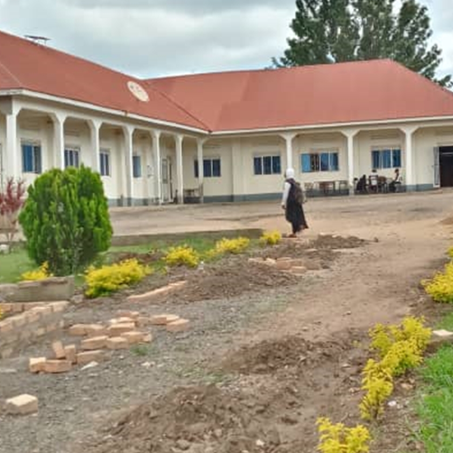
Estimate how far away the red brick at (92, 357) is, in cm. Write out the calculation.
Edge pixels: (76, 360), (104, 352)
Actual size ≈ 23.0 cm
Size in the image = √((104 - 76)² + (360 - 352)²) = 29 px
Focal length ≈ 750 px
Distance = focal length · actual size / size in the image = 750 · 23.0 / 29 = 594.8 cm
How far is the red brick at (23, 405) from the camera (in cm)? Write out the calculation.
Edge pixels: (4, 404), (38, 404)
Actual size ≈ 21.6 cm
Size in the image = 38 - 4 = 34 px
Distance = focal length · actual size / size in the image = 750 · 21.6 / 34 = 476.5 cm
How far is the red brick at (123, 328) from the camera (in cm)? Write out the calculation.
Edge pixels: (107, 331), (135, 326)
Actual size ≈ 25.3 cm
Size in the image = √((135 - 107)² + (331 - 326)²) = 28 px
Distance = focal length · actual size / size in the image = 750 · 25.3 / 28 = 677.7 cm
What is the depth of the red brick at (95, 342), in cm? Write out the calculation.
Edge pixels: (80, 345), (107, 340)
Actual size ≈ 23.0 cm
Size in the image = √((107 - 80)² + (345 - 340)²) = 27 px
Distance = focal length · actual size / size in the image = 750 · 23.0 / 27 = 638.9 cm
